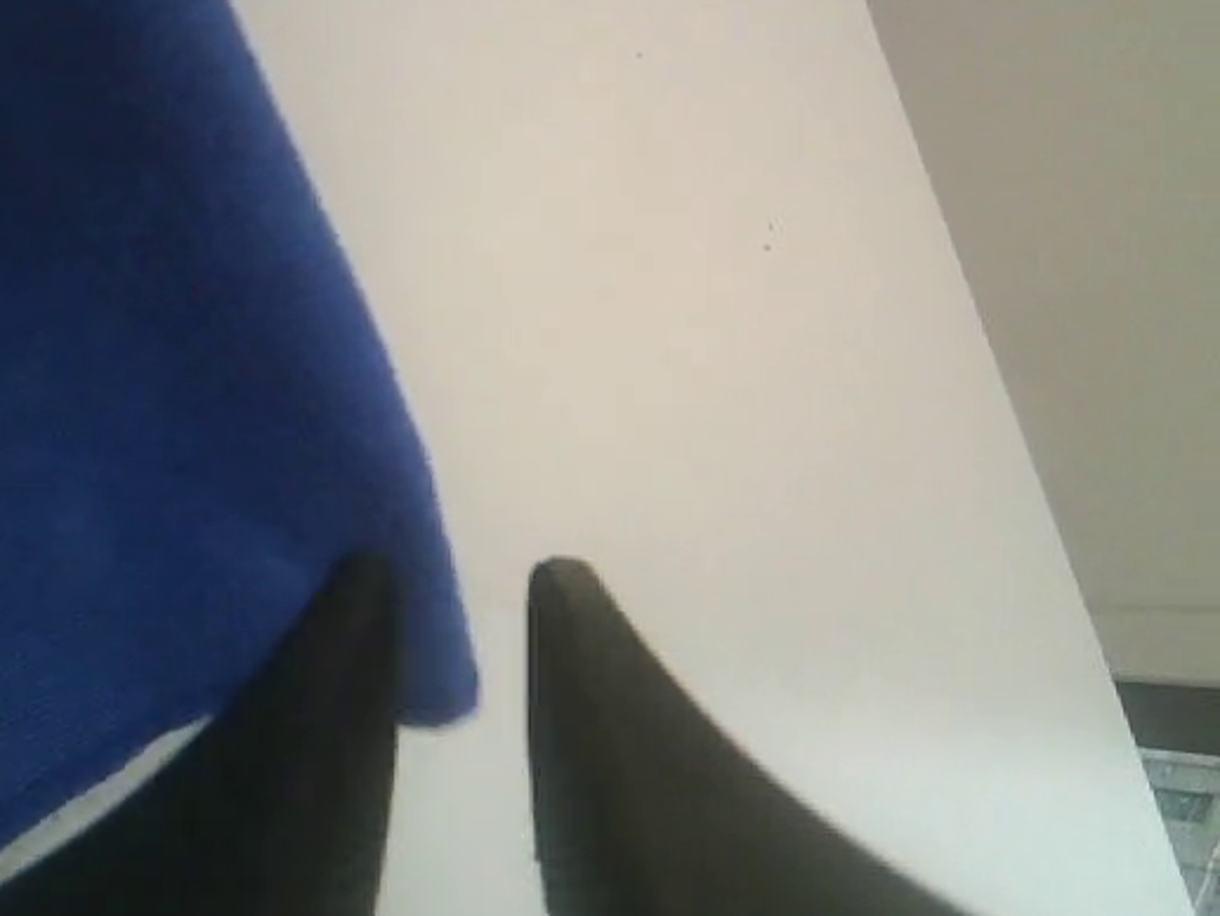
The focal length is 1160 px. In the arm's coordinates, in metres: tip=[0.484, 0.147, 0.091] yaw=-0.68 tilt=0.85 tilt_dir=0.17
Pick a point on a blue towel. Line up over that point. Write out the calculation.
Blue towel: at (57, 419)
Spot straight below the gripper: (167, 630)
Offset right in the image ≈ -0.018 m
Offset up in the image ≈ 0.030 m
Image right, in the arm's axes = (cos(yaw), sin(yaw)) = (cos(-0.68), sin(-0.68)) = (0.778, -0.629)
Image up, in the arm's axes = (-sin(yaw), cos(yaw)) = (0.629, 0.778)
Move = offset right · image right + offset up · image up = -0.018 · (0.778, -0.629) + 0.030 · (0.629, 0.778) = (0.005, 0.035) m
Target = tip + move = (0.484, 0.147) + (0.005, 0.035) = (0.489, 0.182) m
Length of the move = √(0.005² + 0.035²) = 0.035 m
Lined up before moving (within 0.02 m)? 0.035 ≥ 0.02, so no
